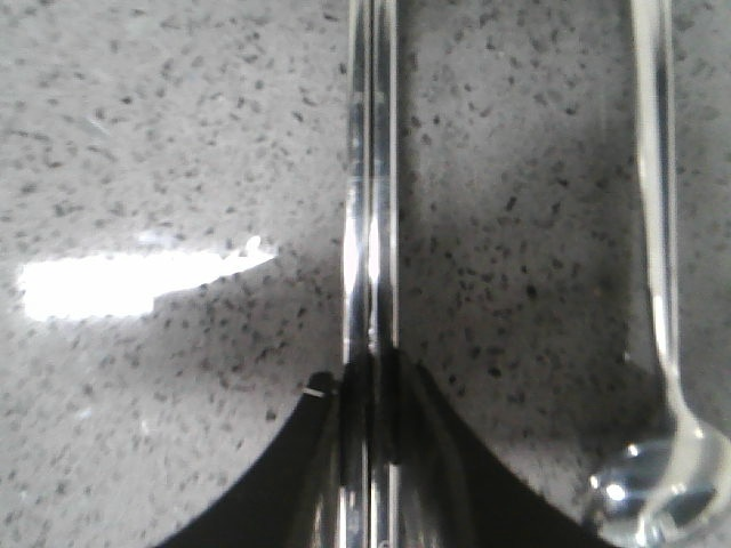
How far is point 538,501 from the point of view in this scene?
70mm

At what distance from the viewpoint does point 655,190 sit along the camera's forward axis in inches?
4.75

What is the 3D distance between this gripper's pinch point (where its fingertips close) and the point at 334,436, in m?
0.027

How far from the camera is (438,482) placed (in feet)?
0.250

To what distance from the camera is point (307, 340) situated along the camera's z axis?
0.421ft

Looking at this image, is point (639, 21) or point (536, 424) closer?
point (639, 21)

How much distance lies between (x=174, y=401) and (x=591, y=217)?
0.337ft

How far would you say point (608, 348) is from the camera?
13.0 cm

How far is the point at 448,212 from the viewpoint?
122 millimetres

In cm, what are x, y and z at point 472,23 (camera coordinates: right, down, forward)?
(2.2, -4.7, 11.3)

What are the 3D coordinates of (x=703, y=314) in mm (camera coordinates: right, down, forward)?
(77, 12, 128)

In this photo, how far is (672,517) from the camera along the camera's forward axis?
0.138 meters

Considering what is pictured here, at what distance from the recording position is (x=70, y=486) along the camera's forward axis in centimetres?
13.6

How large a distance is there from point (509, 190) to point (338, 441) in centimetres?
6.3

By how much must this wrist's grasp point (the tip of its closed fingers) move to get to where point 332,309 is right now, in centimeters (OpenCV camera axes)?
(-1.0, -2.1, 1.0)

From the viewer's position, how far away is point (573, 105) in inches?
4.61

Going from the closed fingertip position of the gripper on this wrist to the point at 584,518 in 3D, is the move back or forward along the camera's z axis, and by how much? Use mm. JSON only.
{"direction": "forward", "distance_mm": 23}

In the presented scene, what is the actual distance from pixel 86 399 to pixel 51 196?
0.047 meters

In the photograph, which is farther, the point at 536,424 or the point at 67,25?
the point at 536,424

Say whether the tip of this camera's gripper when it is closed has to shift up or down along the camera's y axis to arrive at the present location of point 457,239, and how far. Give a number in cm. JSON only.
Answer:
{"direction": "up", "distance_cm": 3.7}

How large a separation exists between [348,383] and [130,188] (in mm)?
63

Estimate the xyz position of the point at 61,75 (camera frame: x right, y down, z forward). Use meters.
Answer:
(-0.061, -0.037, 0.114)

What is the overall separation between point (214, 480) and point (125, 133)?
0.083 metres
